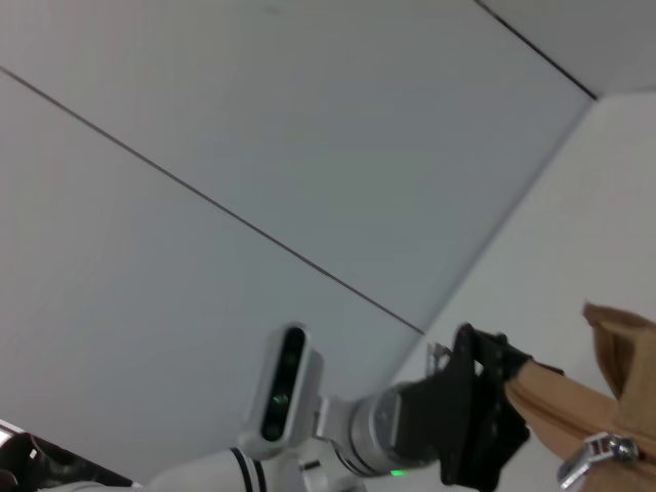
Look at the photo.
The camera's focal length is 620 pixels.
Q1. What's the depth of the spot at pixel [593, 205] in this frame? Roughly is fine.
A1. 67cm

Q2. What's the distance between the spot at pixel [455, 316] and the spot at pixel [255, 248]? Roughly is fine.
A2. 27cm

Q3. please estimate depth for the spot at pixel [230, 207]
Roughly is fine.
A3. 79cm

